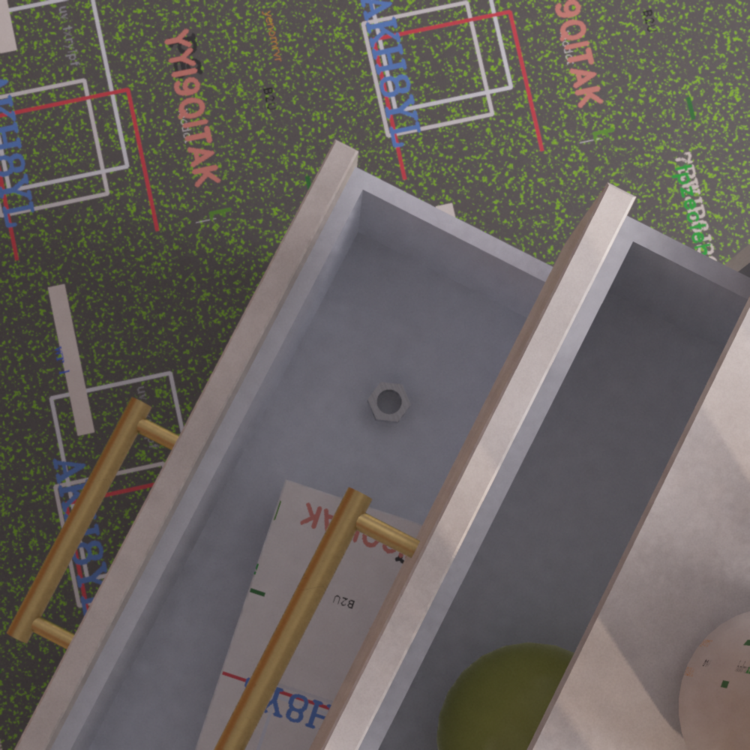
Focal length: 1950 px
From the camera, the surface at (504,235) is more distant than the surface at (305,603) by 41.1 cm.
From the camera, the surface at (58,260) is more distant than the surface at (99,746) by 19.6 cm.
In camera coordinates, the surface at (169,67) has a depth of 118.8 cm.
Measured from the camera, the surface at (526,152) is 118.9 cm away.
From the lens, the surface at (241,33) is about 119.2 cm away.
